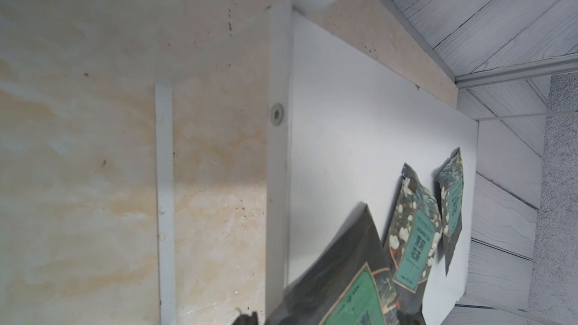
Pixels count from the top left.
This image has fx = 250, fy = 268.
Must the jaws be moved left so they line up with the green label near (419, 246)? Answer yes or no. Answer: no
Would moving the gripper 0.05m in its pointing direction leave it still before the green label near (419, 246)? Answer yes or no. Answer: yes
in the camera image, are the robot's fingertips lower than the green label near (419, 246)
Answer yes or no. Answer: yes
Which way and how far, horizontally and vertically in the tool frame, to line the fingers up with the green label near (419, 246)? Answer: right 0.068m and down 0.027m
